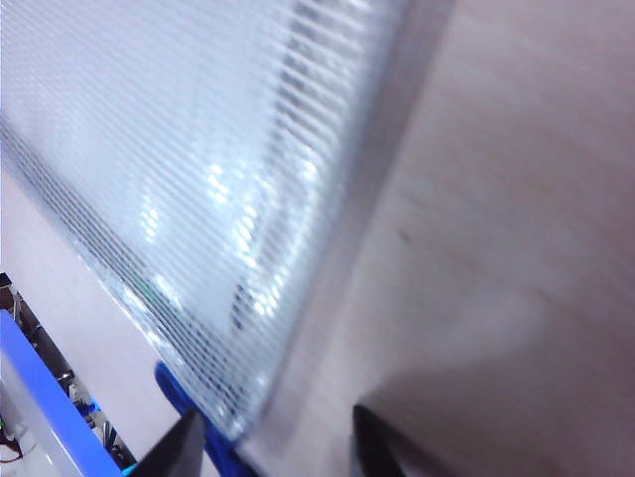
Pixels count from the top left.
[request] Can you tell if the spot at [7, 79] is closer to the camera than the spot at [280, 239]?
[reply] no
[request] How long would a straight line from the spot at [429, 183] to the spot at [7, 79] be? Use a full sentence.
[reply] A string stretched from the spot at [429, 183] to the spot at [7, 79] would measure 19cm.
[request] Is the spot at [429, 183] more remote from the camera than the spot at [136, 241]?
[reply] no
[request] Nearer to camera: the spot at [451, 400], or the spot at [44, 229]? Use a full sentence.
[reply] From the camera's viewpoint, the closer of the spot at [451, 400] and the spot at [44, 229] is the spot at [451, 400].
[request] What is the distance between the camera and the spot at [60, 426]? Use a full sentence.
[reply] In camera coordinates, the spot at [60, 426] has a depth of 35cm.
[request] What distance is there between the spot at [60, 426] and the spot at [280, 239]? Use a full sentence.
[reply] As the crow flies, the spot at [60, 426] to the spot at [280, 239] is 34cm.
